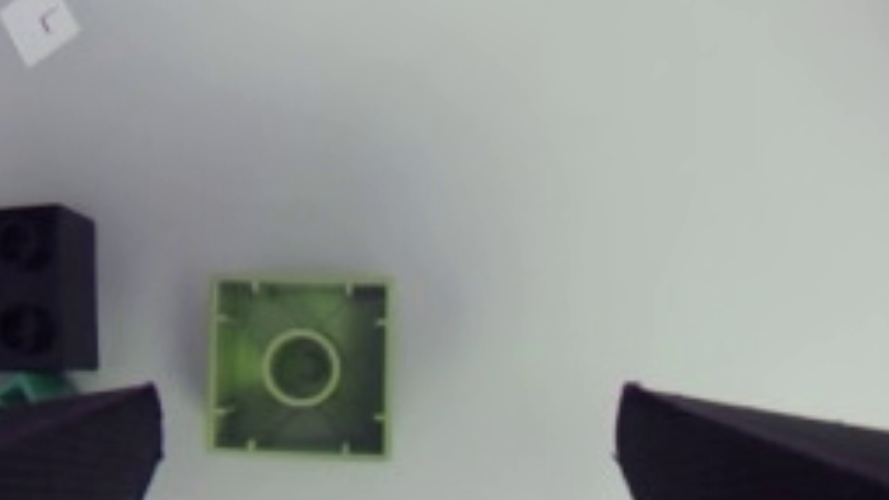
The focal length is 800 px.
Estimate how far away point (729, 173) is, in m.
0.161
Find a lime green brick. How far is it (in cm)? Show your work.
Location: (302, 330)
Edges: (296, 451), (302, 277)
Size in the image = √((302 - 296)² + (451 - 277)²) = 174 px
Physical size ≈ 3.1 cm
Distance from the camera = focal length × physical size / size in the image = 800 × 3.1 / 174 = 14.3 cm
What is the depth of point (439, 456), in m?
0.150
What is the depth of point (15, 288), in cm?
13.7
